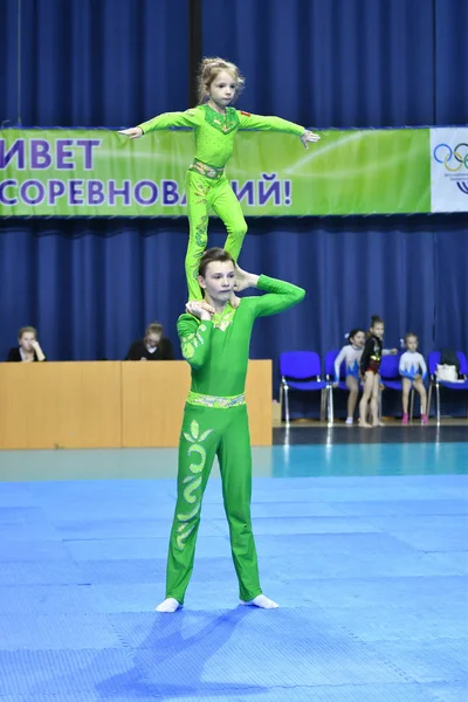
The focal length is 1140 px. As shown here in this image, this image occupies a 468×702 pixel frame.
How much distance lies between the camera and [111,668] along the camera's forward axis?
458 centimetres

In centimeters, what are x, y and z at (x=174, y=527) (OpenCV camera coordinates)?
(-29, 86, 553)

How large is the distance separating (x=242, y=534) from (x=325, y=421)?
11.2m

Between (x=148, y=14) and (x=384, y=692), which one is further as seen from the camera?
(x=148, y=14)

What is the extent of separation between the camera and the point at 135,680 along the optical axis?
443cm

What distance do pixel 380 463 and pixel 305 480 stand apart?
1378 millimetres

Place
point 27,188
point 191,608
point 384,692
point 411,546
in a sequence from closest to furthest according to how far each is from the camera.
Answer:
point 384,692, point 191,608, point 411,546, point 27,188

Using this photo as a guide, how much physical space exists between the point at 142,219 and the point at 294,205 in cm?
232

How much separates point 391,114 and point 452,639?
43.7ft

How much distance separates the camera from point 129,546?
726 centimetres

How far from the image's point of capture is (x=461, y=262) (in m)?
17.5

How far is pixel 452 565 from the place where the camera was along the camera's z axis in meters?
6.59

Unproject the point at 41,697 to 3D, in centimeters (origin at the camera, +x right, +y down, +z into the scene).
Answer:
(-71, 129, 422)

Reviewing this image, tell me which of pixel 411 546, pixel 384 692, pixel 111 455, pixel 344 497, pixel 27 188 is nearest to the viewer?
pixel 384 692

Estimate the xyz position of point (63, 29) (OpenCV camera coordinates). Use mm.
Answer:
(-2539, -4791, 16984)

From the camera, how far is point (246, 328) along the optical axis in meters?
5.60

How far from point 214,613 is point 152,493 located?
14.1 ft

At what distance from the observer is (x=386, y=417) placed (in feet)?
56.6

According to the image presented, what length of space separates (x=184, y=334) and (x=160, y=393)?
7.58 metres

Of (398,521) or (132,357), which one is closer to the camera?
(398,521)

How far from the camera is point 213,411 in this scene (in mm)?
5469

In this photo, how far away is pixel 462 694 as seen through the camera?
421 centimetres

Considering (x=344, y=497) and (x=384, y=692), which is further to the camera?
(x=344, y=497)
